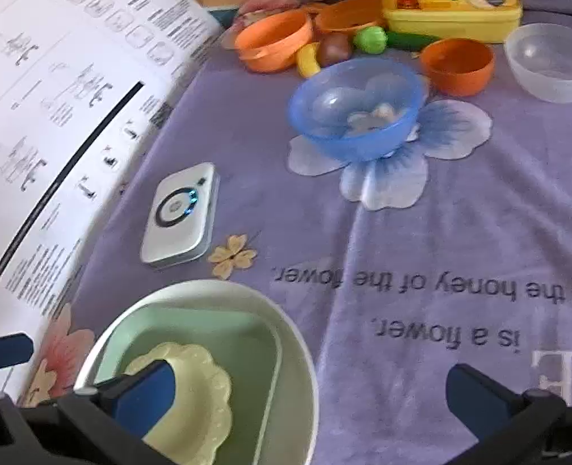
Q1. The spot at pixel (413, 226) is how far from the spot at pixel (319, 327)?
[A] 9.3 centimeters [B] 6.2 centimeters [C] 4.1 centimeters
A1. A

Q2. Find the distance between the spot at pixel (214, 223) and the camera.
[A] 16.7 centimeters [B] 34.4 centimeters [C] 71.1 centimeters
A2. B

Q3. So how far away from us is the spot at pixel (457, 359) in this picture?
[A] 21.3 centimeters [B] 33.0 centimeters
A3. A

